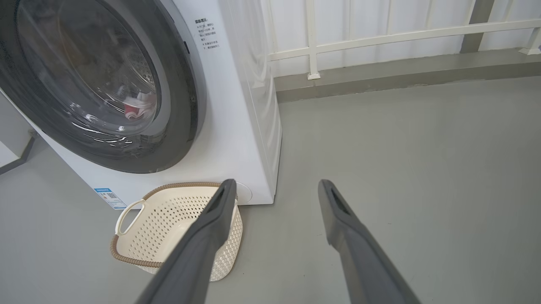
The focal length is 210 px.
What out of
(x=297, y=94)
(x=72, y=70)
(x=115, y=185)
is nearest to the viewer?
(x=72, y=70)

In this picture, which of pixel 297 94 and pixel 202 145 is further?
pixel 297 94

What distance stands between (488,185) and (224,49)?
728mm

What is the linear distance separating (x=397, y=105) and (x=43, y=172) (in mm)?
1899

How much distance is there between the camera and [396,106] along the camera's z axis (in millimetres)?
927

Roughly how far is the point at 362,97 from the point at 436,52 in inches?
22.62

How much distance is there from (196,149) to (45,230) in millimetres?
770

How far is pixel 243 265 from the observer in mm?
504

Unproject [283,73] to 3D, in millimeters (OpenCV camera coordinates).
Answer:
(76, -475, 1255)

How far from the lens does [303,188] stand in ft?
2.16

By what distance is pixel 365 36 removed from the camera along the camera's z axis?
3.604 ft

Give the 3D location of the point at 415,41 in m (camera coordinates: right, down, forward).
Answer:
(0.803, -0.618, 1.131)

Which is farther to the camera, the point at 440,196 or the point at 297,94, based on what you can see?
the point at 297,94

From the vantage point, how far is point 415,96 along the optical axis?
96.3 centimetres

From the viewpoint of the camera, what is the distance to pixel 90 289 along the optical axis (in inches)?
20.60

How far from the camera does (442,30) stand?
1.00 m

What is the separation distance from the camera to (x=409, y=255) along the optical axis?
0.44 meters

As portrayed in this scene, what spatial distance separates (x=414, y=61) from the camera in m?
1.13

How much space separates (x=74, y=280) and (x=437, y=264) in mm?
915

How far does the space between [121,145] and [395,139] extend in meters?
0.86

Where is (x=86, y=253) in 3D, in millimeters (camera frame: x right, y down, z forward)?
(-578, 318, 625)

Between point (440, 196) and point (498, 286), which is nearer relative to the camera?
point (498, 286)

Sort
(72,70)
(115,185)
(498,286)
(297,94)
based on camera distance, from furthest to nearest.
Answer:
1. (297,94)
2. (115,185)
3. (72,70)
4. (498,286)
